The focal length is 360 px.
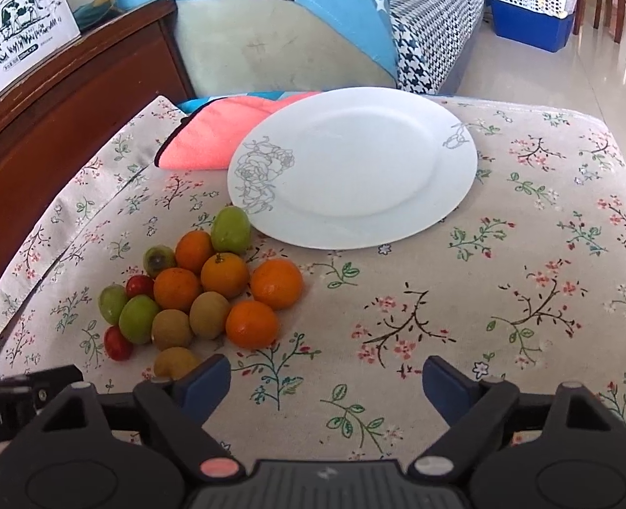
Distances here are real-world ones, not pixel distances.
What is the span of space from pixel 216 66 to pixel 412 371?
0.498m

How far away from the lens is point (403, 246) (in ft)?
0.773

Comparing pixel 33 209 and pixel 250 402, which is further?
pixel 33 209

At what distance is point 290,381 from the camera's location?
0.626ft

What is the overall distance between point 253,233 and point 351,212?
0.243 ft

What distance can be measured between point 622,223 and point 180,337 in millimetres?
333

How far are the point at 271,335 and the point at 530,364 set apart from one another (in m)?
0.147

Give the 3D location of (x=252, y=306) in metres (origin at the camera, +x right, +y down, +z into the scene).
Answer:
(-0.034, 0.029, 0.201)

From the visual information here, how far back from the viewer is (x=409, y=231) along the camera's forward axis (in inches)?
9.04

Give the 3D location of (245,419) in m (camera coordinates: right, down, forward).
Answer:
(-0.038, 0.089, 0.182)

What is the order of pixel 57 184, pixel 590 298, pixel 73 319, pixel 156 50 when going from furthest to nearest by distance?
pixel 156 50, pixel 57 184, pixel 73 319, pixel 590 298

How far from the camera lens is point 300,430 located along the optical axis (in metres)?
0.172

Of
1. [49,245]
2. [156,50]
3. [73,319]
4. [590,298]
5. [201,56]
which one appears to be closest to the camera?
[590,298]

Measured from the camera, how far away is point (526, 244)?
0.717ft

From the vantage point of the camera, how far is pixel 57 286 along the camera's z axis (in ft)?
0.969

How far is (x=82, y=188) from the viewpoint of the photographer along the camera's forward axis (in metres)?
0.359

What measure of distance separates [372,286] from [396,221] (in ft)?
0.167

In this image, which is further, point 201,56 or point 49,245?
point 201,56

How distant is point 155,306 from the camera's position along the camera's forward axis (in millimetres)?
222

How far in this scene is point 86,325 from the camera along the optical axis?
0.823ft

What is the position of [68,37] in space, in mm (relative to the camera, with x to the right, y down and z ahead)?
(-328, -294, 339)

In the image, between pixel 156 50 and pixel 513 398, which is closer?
pixel 513 398

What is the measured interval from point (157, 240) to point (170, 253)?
0.202 feet
